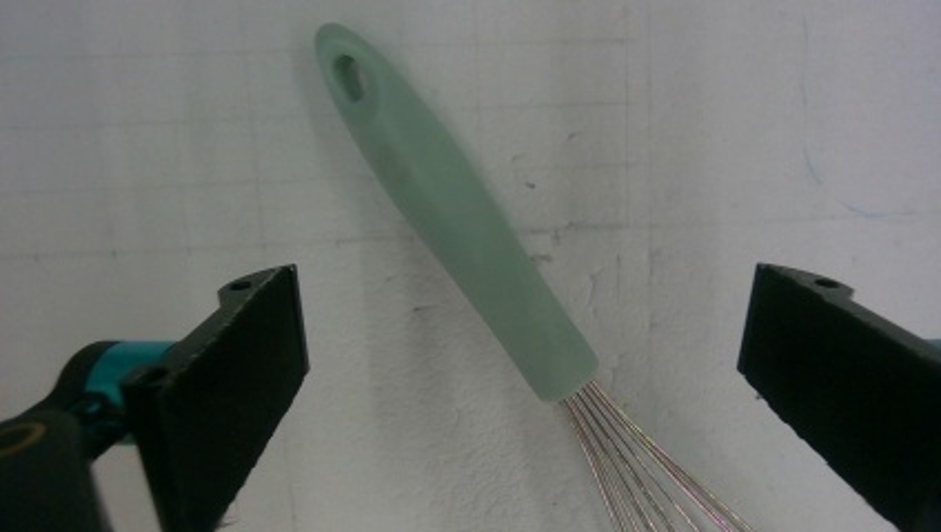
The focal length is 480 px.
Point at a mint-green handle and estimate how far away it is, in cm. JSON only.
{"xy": [409, 149], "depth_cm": 13.2}
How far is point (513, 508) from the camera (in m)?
0.170
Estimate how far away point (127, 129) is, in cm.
14.6
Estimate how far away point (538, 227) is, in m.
0.157
